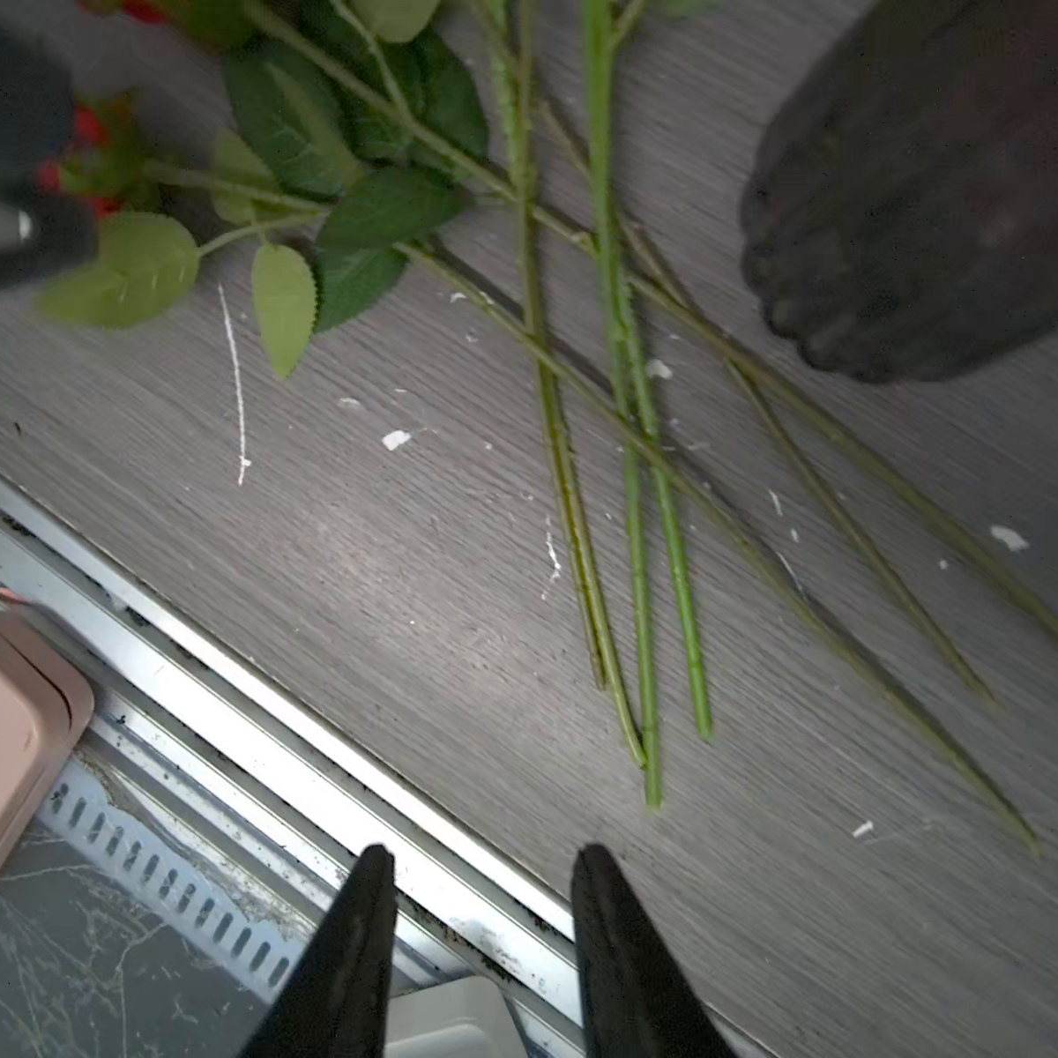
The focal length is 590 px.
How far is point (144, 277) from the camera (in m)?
0.214
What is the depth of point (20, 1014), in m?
0.306
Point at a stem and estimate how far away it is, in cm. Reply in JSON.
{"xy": [799, 600], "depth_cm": 21.9}
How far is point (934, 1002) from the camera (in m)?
0.232
